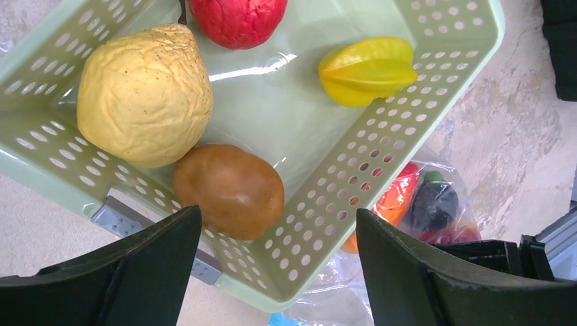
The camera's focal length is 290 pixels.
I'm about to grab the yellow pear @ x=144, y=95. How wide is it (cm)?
The yellow pear @ x=144, y=95: about 7.3 cm.
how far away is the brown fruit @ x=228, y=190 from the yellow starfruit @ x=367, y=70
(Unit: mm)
My estimate is 140 mm.
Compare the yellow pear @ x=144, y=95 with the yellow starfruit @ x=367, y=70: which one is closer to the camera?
The yellow pear is closer.
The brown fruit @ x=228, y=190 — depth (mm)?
Approximately 198 mm.
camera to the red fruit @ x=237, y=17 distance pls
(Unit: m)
It's roughly 0.176 m from the lens.
